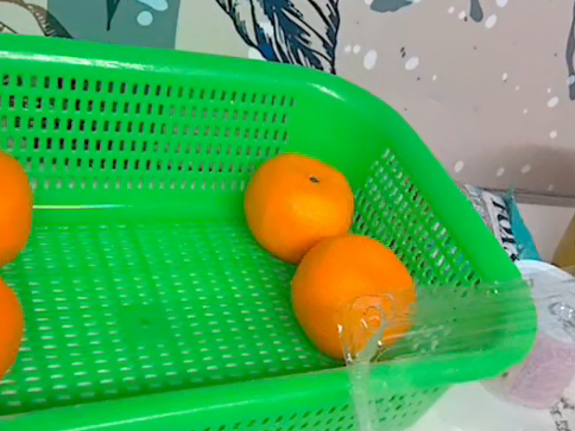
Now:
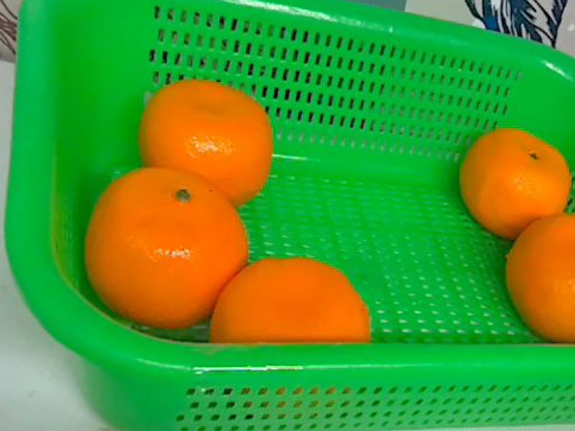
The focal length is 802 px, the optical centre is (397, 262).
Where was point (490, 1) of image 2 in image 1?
[262, 29]
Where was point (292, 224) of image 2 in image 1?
[66, 278]
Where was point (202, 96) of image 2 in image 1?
out of view
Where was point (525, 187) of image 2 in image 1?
[307, 211]
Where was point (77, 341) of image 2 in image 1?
out of view
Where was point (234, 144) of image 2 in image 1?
out of view
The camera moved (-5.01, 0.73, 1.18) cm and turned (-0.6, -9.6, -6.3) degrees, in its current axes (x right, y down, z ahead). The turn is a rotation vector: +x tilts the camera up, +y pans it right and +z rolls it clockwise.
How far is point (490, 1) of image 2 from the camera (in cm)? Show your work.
In image 1: (262, 29)
Lens distortion: small, but non-square pixels can throw off triangulation
Estimated depth ≈ 59.3 cm
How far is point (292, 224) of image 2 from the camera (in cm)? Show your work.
In image 1: (66, 278)
Lens distortion: small
Corrected for the turn = (66, 278) rotated by (0.6, 9.6, 6.3) degrees = (215, 242)
Shift in x = 215 − 292 = -77 px
Pixels from centre = 215 − 397 = -182 px
Depth = (focal length × move right − pixels from centre × move ahead) ÷ shift = (802 × (-5.01) − (-182) × 1.18) ÷ (-77) = (-4018.02 − (-214.76)) ÷ (-77) = -3803.26 ÷ (-77) = 49.4 cm
